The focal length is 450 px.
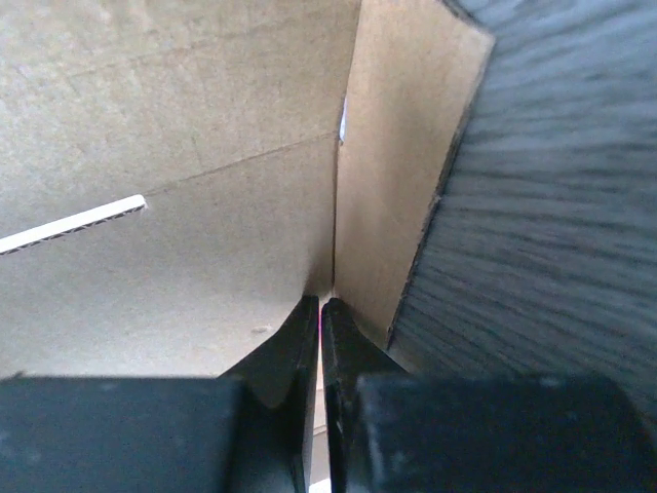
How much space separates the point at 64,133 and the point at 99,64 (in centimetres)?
1.4

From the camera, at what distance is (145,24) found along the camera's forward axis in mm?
63

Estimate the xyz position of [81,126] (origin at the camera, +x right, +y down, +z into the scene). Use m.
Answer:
(-0.040, -0.019, 0.072)

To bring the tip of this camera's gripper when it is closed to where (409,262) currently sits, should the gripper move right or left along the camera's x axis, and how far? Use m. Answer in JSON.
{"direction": "right", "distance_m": 0.020}

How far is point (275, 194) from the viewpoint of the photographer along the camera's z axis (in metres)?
0.102

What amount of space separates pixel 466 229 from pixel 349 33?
0.127 feet

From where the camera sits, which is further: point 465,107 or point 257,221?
point 257,221

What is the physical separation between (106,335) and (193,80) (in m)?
0.079

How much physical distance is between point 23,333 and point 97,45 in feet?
0.258

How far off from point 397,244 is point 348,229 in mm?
23

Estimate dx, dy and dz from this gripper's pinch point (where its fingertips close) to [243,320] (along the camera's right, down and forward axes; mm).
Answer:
(-24, 4, -7)

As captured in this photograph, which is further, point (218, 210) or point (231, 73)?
point (218, 210)

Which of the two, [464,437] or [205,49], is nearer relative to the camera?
[464,437]

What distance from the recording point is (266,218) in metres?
0.107

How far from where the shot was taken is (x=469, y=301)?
77 millimetres

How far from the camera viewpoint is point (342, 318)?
117 mm

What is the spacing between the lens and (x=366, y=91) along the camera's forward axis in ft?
0.263

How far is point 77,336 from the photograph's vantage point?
116mm

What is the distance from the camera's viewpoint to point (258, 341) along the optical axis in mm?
158

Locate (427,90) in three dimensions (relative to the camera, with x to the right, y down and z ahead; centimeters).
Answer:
(1.5, -2.3, 6.6)

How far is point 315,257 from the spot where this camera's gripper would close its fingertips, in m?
0.026

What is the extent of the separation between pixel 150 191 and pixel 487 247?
6.3 centimetres

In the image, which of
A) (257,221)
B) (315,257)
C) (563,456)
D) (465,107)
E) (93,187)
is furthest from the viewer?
(315,257)

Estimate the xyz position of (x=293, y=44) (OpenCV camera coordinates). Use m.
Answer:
(-0.006, -0.034, 0.075)

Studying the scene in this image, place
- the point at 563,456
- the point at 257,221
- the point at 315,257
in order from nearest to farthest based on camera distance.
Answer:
the point at 563,456, the point at 257,221, the point at 315,257

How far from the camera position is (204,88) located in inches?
2.96
